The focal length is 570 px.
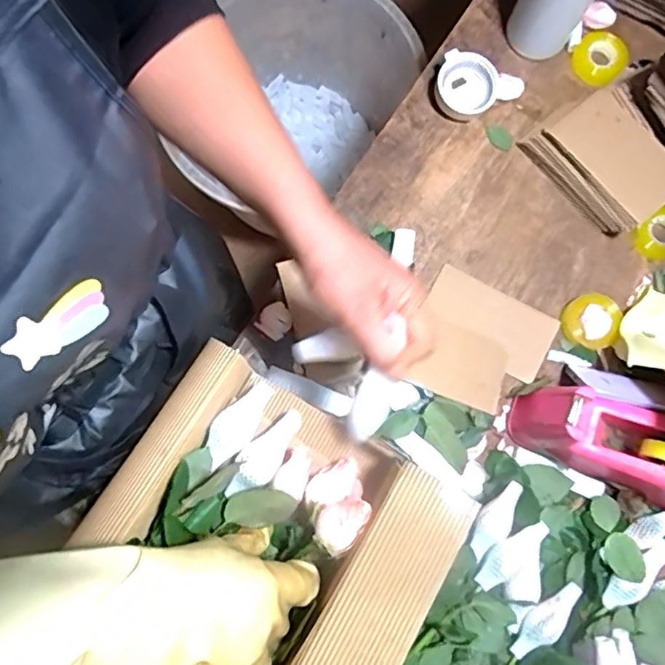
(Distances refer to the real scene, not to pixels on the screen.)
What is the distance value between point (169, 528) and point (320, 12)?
4.077 ft

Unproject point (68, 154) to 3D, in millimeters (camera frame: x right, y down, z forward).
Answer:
(-109, -74, 237)

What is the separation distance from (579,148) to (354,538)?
1.528ft

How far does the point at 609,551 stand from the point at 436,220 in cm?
37.6

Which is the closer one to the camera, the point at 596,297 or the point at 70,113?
the point at 70,113

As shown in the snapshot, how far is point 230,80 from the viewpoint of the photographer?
393 mm

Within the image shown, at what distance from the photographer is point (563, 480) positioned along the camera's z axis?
0.559m

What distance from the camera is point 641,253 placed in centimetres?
62.8

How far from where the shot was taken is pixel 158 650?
0.322 meters

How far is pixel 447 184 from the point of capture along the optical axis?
639 mm

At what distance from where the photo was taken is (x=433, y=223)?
0.629 m

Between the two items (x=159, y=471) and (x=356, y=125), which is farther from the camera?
(x=356, y=125)

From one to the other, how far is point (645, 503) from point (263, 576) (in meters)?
0.409

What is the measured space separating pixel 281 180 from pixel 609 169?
0.386m

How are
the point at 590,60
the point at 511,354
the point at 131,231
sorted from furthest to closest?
the point at 590,60 → the point at 511,354 → the point at 131,231

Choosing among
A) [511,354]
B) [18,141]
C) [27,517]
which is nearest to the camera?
[18,141]

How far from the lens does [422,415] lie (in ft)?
1.886

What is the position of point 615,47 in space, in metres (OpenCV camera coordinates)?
(0.322, -0.325, 0.652)

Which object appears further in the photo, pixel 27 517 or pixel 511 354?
pixel 511 354

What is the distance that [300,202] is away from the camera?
15.24 inches

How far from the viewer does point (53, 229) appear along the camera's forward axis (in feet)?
0.798

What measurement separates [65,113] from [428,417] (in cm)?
43.4

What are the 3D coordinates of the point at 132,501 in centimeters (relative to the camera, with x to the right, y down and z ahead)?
(-14.1, 12.0, 40.5)
